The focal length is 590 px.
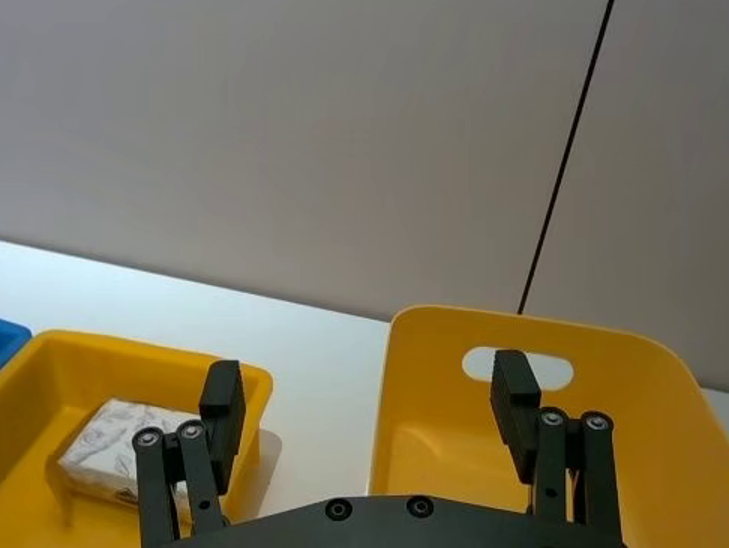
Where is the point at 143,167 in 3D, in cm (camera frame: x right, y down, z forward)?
(-20.2, -9.7, 53.1)

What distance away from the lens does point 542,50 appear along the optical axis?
1.320 feet

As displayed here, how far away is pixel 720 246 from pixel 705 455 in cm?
18.8

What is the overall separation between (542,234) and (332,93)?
0.199m

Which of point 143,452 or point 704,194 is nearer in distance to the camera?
point 143,452

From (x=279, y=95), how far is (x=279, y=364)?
0.223 meters

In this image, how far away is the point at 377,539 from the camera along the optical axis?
113mm

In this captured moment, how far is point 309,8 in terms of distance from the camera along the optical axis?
0.422 meters

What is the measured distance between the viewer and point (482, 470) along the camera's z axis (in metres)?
0.434

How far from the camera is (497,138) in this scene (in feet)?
1.451

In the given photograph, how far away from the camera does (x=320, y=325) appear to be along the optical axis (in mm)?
557

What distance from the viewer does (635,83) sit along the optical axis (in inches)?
15.78

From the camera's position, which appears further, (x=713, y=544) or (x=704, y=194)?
(x=704, y=194)

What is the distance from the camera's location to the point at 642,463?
0.391 meters

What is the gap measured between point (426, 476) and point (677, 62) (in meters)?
0.327

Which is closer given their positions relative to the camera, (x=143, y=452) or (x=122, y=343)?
(x=143, y=452)

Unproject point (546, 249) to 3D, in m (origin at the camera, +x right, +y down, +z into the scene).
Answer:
(0.147, -0.019, 0.481)
